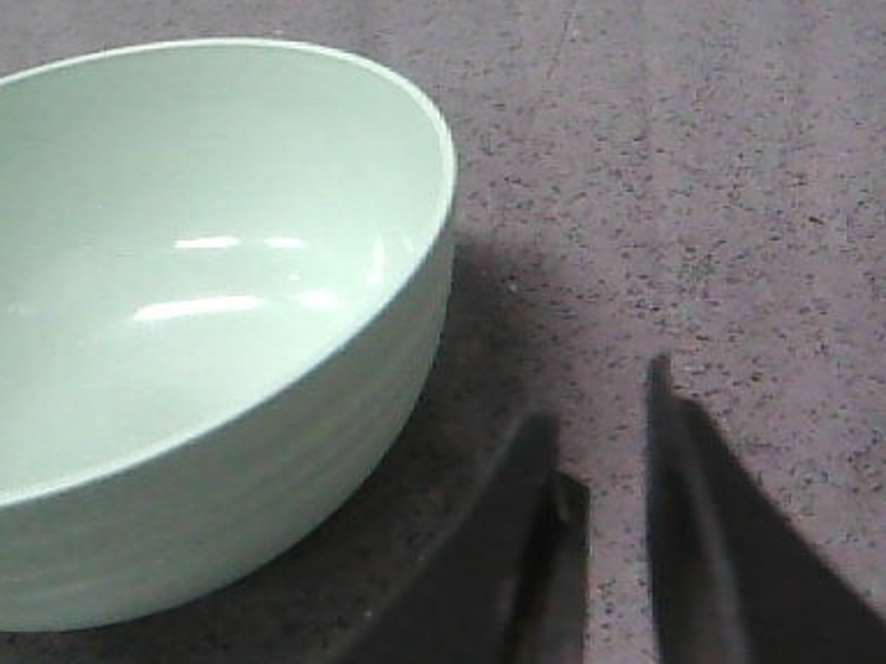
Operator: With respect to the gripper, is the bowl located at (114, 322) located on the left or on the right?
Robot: left
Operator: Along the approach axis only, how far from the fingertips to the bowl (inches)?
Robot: 9.7
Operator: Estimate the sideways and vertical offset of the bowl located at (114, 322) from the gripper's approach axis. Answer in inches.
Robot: left: 6.5, then down: 4.3
